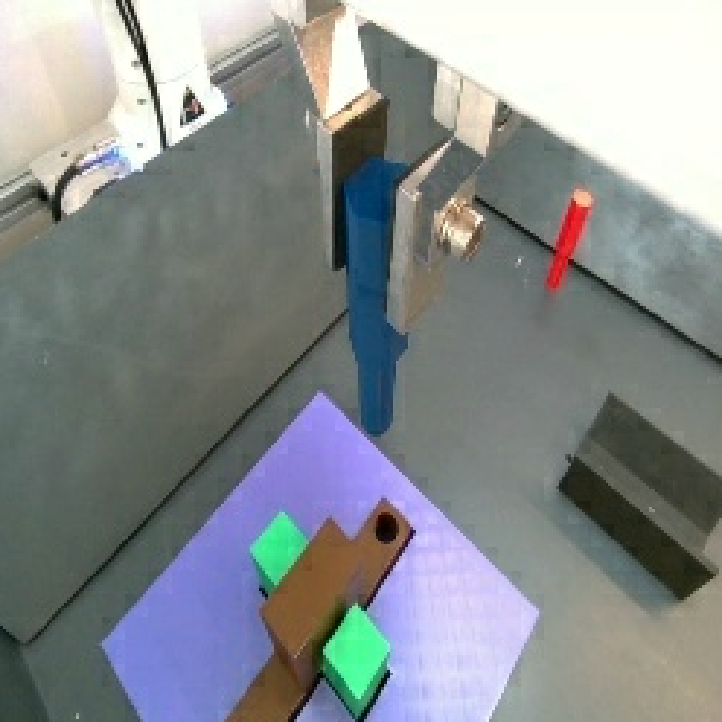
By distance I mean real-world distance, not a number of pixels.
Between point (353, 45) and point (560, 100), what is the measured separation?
0.082 meters

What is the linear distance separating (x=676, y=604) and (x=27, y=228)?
3.009 ft

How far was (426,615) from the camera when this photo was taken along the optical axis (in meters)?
0.338

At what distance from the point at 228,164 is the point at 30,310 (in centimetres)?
20.7

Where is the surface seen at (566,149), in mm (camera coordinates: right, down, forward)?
(267, -206, 597)

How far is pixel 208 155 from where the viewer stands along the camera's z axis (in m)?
0.454

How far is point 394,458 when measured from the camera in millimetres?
462

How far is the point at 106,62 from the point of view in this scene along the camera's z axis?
0.747 metres

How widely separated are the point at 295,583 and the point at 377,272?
0.582ft

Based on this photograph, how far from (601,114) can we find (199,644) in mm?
351

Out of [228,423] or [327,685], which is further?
[228,423]

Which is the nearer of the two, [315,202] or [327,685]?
[327,685]

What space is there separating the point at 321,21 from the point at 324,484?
0.999 feet

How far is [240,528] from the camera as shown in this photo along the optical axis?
367mm

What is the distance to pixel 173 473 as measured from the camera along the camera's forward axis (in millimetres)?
434

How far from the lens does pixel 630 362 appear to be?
524mm

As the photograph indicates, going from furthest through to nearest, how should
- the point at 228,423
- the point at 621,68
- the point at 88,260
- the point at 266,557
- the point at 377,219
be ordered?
the point at 228,423, the point at 88,260, the point at 266,557, the point at 377,219, the point at 621,68

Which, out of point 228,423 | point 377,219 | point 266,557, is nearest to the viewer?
point 377,219

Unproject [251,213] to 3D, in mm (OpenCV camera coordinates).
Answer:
(-116, -117, 480)

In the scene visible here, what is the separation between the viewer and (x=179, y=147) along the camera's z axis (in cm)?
43.8

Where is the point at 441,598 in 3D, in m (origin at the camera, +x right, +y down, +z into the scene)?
(0.060, 0.135, 0.345)

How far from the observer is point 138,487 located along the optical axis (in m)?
0.416

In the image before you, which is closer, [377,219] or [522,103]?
[522,103]
